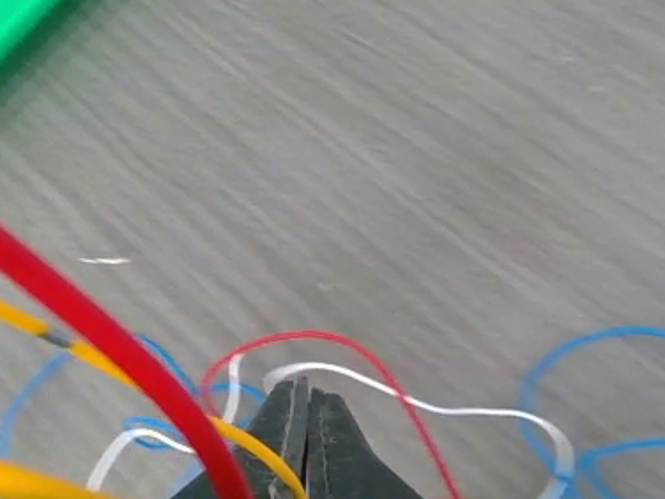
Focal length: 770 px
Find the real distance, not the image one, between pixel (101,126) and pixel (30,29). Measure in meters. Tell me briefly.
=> Close to 0.085 metres.
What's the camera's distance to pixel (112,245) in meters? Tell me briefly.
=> Looks like 0.377 metres.
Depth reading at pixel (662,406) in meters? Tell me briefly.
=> It's about 0.301 metres away.
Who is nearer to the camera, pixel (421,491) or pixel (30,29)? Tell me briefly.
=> That's pixel (421,491).
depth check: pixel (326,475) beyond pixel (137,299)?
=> nope
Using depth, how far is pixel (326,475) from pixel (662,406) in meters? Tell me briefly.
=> My estimate is 0.246 metres.
